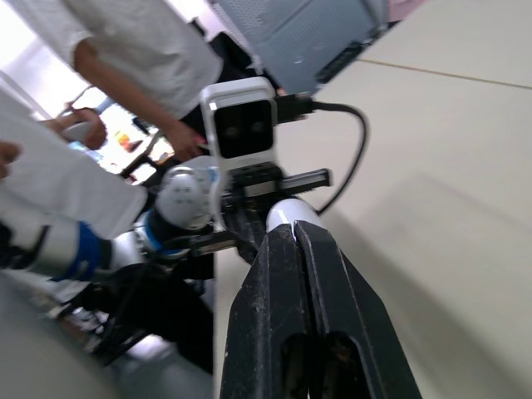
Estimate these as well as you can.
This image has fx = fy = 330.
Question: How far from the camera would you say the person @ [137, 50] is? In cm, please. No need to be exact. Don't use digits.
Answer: ninety centimetres

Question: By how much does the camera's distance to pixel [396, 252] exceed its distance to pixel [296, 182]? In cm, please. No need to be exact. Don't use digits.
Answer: five centimetres

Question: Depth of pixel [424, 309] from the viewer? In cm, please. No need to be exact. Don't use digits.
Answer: twenty-two centimetres

